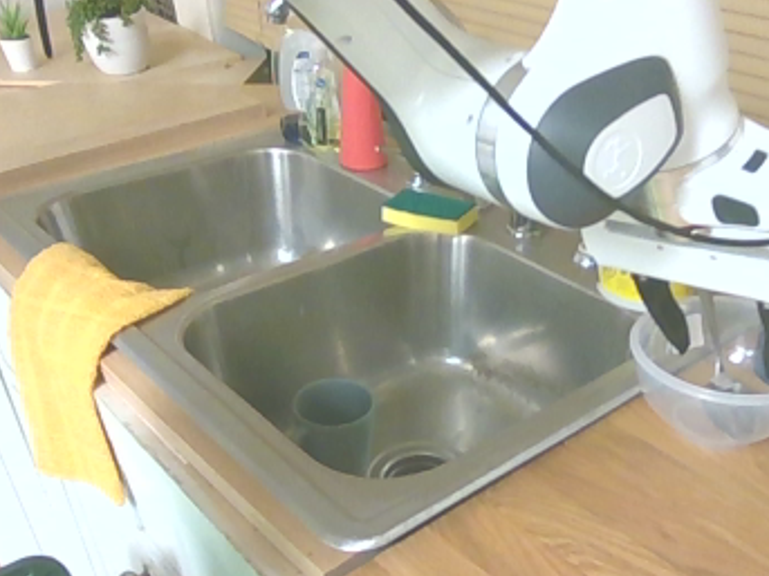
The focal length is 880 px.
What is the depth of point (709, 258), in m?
0.62
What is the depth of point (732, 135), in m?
0.55
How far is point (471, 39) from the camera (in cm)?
54.8
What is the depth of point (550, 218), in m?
0.50
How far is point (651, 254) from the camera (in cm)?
65.9
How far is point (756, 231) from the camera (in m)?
0.56
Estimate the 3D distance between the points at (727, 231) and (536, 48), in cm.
17.7
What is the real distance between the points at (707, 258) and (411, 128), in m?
0.23
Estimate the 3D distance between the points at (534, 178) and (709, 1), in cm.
14.6
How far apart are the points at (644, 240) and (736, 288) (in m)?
0.08
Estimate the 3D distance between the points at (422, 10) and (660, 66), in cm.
14.6
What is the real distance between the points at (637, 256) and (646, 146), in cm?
18.3
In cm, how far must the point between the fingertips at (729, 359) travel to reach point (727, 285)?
11.1
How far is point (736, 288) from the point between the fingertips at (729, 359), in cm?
11.3
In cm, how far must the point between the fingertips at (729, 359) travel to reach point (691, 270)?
11.5
